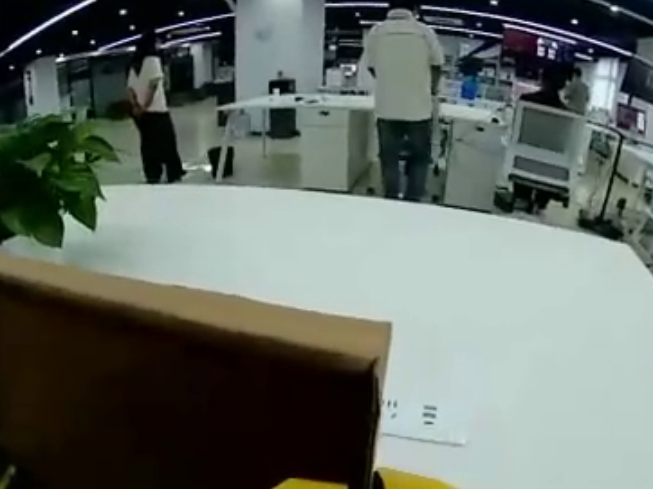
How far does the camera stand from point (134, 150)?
4.66m

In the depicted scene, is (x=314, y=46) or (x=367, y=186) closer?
(x=367, y=186)

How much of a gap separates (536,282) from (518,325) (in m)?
0.14

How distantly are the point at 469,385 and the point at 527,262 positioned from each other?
1.140 ft

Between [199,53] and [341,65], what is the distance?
231.4cm

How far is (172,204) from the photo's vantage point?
2.884 feet

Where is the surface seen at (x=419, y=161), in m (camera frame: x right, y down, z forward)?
(0.644, -0.598, 2.594)

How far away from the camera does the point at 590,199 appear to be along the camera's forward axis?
124.66 inches

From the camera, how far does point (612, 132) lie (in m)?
2.59

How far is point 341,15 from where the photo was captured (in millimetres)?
5368

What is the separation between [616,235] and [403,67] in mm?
2082

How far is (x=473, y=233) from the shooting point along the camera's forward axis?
72.2cm

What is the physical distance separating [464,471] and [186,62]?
6605mm

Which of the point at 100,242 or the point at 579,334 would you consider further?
the point at 100,242

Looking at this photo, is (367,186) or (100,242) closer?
(100,242)

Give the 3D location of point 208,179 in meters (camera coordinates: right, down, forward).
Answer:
(-1.198, -0.681, 3.716)

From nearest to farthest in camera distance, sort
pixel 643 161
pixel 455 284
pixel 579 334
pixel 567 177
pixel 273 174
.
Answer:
1. pixel 579 334
2. pixel 455 284
3. pixel 567 177
4. pixel 643 161
5. pixel 273 174

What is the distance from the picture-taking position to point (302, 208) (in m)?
0.82

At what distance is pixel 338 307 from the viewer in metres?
0.50

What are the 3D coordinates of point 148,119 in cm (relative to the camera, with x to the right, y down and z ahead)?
(-165.0, -120.0, 314.3)

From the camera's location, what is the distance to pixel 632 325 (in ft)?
1.48

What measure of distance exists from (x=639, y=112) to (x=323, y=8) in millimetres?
4628

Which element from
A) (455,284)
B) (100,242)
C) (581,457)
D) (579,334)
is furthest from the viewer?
(100,242)
